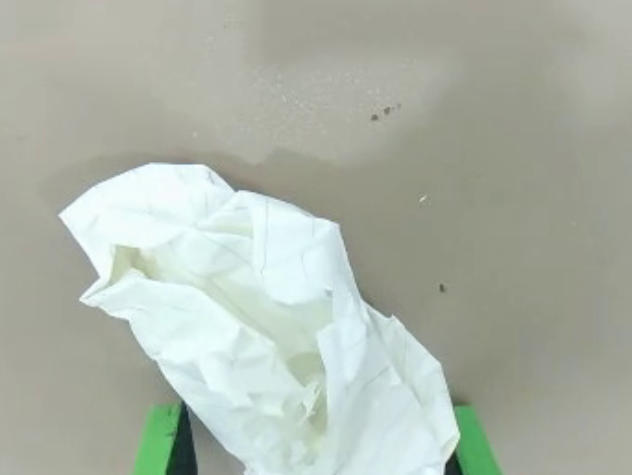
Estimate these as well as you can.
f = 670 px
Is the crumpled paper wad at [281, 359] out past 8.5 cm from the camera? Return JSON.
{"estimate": true}
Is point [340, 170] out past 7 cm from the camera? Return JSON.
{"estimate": true}
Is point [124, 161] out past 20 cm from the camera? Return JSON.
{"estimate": false}
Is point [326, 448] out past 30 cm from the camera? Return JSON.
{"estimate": false}
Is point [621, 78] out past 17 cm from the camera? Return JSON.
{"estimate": false}
